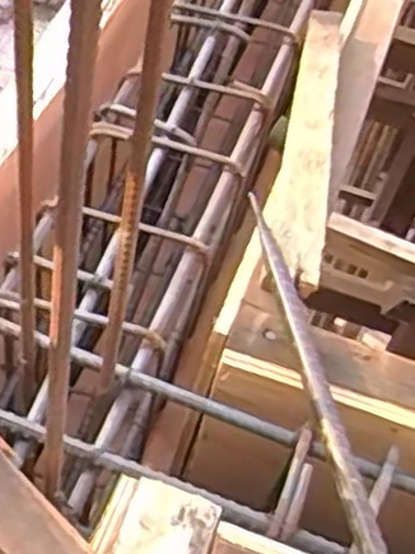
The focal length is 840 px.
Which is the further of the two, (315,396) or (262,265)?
(262,265)

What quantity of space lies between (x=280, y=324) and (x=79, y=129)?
355mm

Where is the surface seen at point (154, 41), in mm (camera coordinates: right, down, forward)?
(-24, -105, 371)

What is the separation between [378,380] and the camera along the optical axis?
61.7cm

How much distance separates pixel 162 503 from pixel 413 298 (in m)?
0.706

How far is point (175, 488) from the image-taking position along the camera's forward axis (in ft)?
1.779

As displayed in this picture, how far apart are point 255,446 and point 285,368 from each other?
4.73 inches

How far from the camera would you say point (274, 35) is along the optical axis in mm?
874

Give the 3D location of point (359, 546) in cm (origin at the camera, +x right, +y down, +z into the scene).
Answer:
(8.9, 16.0, 52.0)

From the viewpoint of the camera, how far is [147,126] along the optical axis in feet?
1.362

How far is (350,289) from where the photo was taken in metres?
1.364

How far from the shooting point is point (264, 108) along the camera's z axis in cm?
80.6

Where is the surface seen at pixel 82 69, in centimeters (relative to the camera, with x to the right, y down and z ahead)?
(-4.2, -6.9, 27.6)

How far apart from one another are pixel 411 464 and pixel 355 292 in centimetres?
75.0

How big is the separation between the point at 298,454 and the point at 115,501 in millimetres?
129

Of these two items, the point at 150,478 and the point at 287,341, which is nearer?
the point at 150,478

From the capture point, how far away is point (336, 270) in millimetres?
1371

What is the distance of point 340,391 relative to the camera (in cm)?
60.5

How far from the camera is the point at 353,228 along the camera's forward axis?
4.198ft

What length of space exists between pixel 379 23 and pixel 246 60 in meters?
0.144
